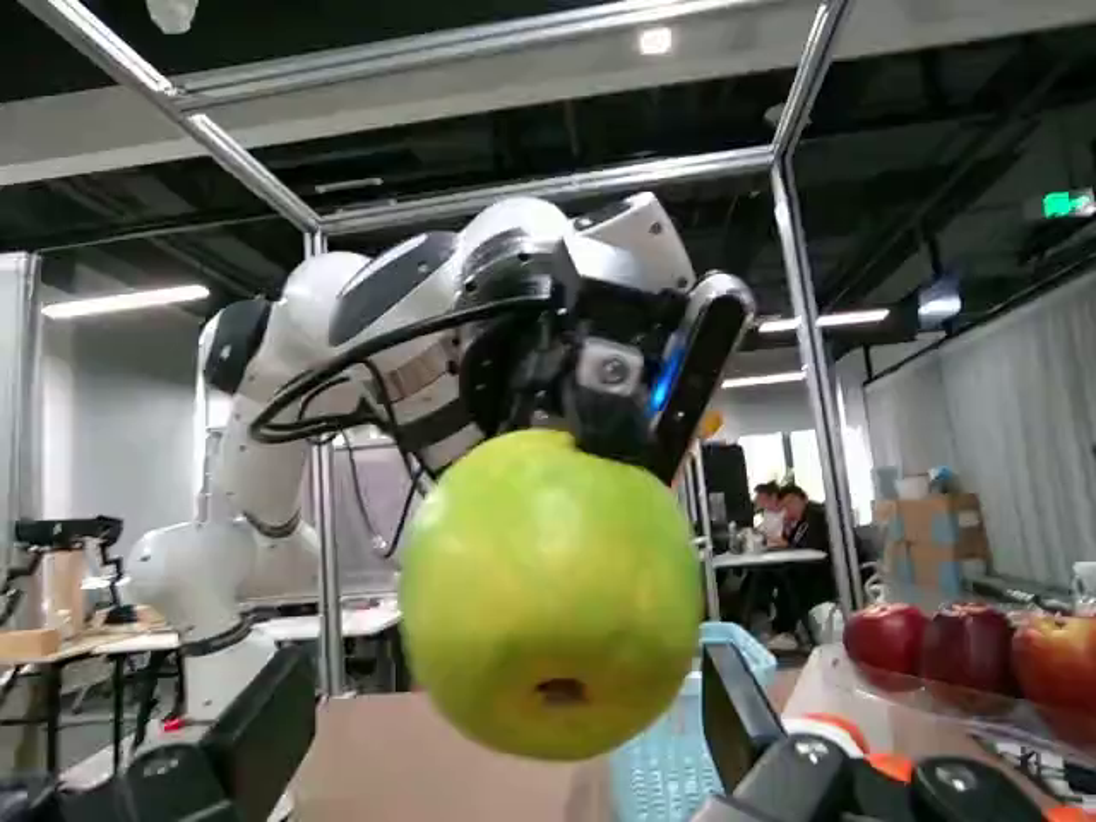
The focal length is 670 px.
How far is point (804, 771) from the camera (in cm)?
9.1
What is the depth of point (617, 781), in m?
0.756
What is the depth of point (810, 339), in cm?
141.9
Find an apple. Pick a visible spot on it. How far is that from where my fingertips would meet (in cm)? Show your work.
Where the fingertips would meet: pixel (514, 646), depth ~ 15.6 cm
Apple: pixel (553, 603), depth ~ 14.4 cm
Ahead = object depth - fingertip depth = 14.4 - 15.6 = -1.2 cm
Right of the fingertips ~ 0.9 cm
Down from the fingertips ~ -1.3 cm
Total distance = sqrt(ahead**2 + right**2 + down**2) = sqrt((-1.2)**2 + 0.9**2 + (-1.3)**2) = 2.0 cm
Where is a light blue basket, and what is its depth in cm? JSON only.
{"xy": [660, 771], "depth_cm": 74.7}
